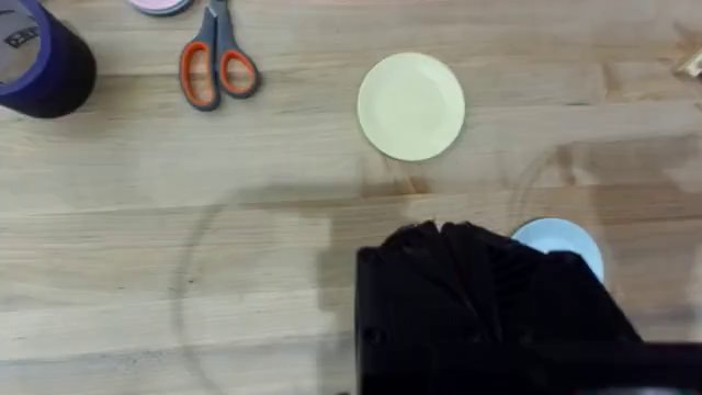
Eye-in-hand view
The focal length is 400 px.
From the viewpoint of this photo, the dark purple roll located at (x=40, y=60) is 33.4 cm away.
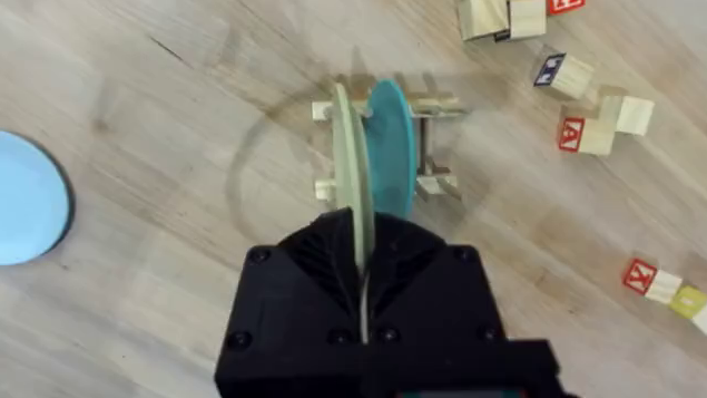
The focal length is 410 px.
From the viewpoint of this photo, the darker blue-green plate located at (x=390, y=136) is 28.2 cm away.
